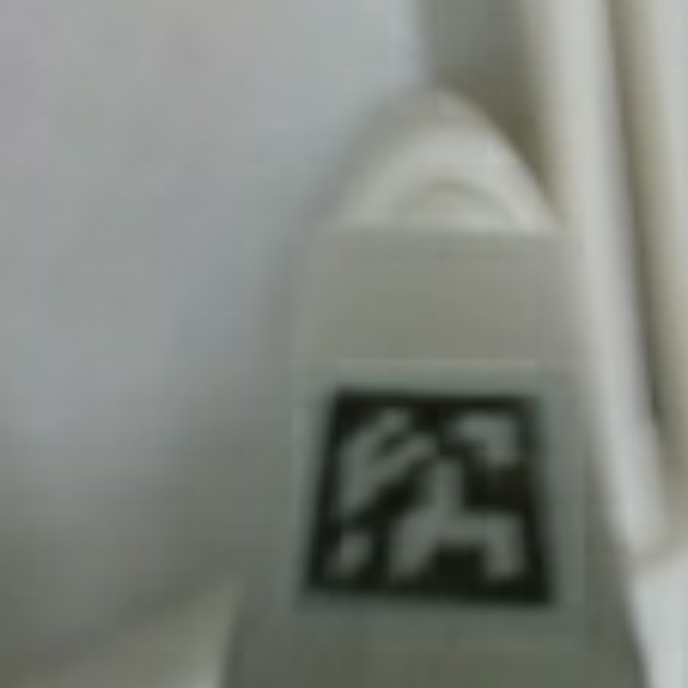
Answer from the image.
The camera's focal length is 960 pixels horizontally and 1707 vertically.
**Question:** Compute the depth of the surface at (362, 203) in camera coordinates. Use inches. Digits only.
**Answer:** 4.9

**Question:** How far apart are the surface at (191, 648) and the surface at (15, 508) in real space, point to point (inches)? Digits only.
**Answer:** 1.4

**Question:** Report the depth value at the surface at (210, 76). Use inches. Digits only.
**Answer:** 6.1

**Question:** For this image, is the surface at (331, 124) less than 4 inches away from the camera?
**Answer:** No

**Question:** Find the depth of the surface at (179, 575). Use inches. Digits only.
**Answer:** 6.5

**Question:** distance camera the surface at (228, 9)
Use inches. Digits only.
**Answer:** 6.0

